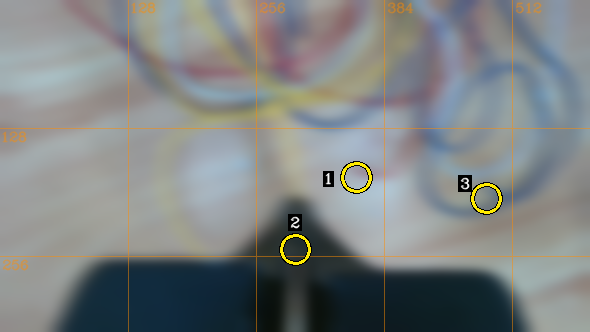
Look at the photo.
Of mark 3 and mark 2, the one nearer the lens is mark 2.
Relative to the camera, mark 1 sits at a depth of 169 mm.
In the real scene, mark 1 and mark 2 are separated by 91 mm, point to point.
